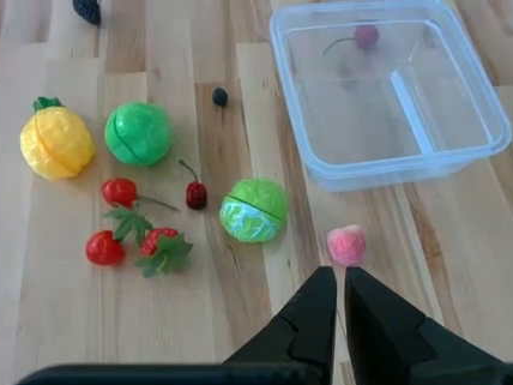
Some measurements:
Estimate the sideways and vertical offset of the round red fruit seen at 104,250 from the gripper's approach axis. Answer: left 16.3cm, down 6.2cm
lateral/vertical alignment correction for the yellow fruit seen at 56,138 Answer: left 20.2cm, up 1.4cm
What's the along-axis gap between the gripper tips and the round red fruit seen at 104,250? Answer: ~16.2cm
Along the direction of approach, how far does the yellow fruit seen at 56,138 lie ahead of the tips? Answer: ~19.5cm
